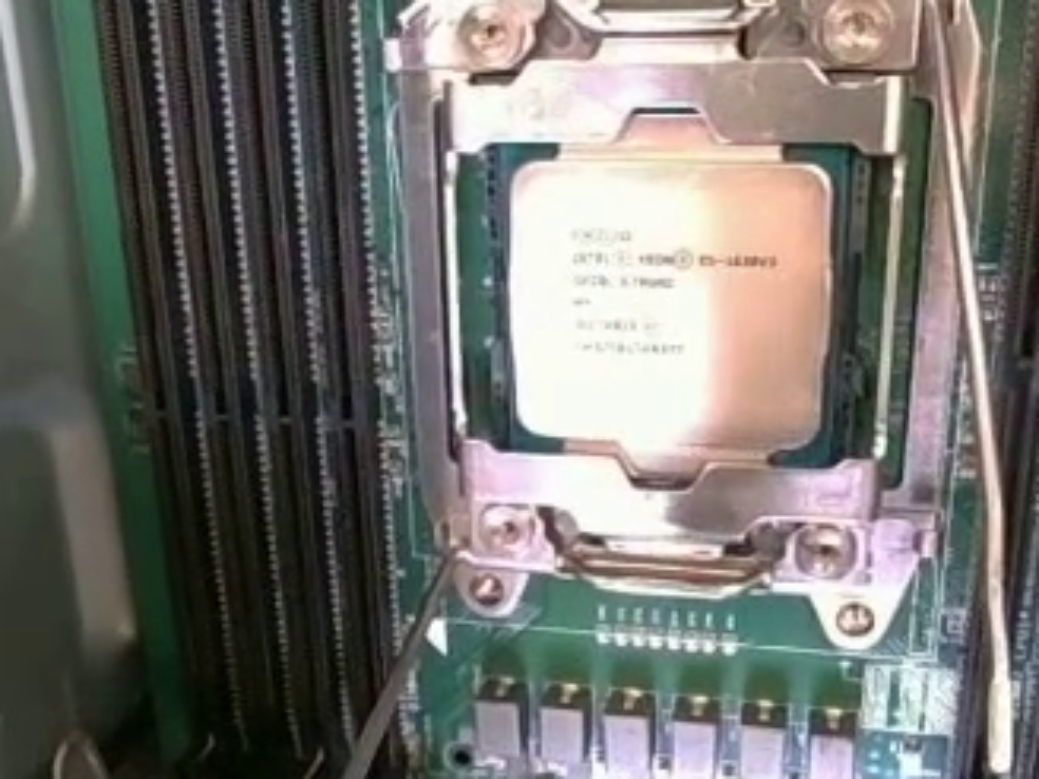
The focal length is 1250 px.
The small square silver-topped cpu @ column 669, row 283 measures four centimetres across.
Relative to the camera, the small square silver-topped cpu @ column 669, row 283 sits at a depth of seventeen centimetres.
